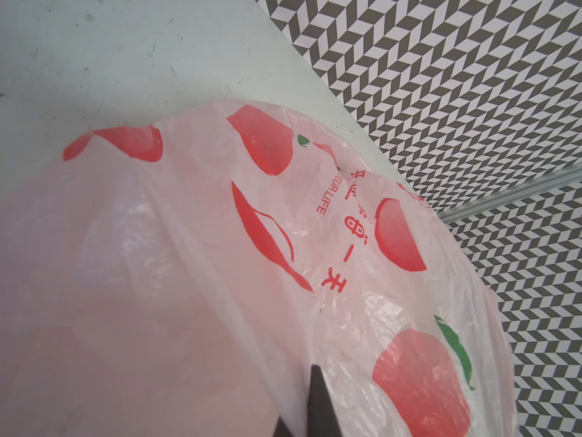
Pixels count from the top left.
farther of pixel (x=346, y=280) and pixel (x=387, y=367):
pixel (x=346, y=280)
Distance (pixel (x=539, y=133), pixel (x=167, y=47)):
29.5 in
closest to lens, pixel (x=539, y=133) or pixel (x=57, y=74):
pixel (x=57, y=74)
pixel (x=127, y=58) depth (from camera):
8.1 in
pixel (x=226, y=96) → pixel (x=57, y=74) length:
5.6 in
